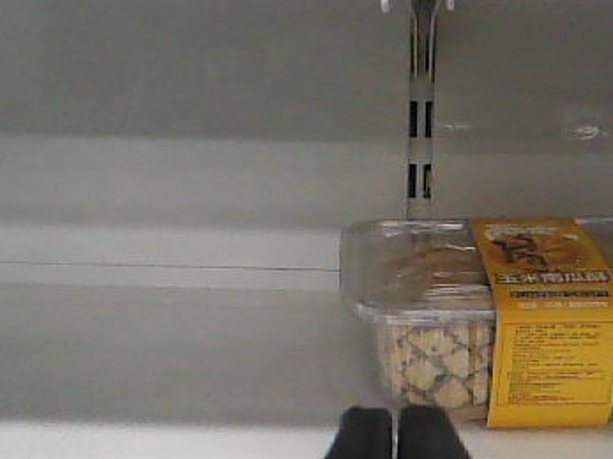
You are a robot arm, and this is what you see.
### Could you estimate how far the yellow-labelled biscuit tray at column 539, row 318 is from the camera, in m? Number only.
0.468

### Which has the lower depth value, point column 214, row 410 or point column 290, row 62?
point column 214, row 410

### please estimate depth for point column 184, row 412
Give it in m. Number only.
0.562

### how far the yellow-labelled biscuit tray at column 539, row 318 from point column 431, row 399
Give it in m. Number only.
0.088

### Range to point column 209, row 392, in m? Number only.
0.583

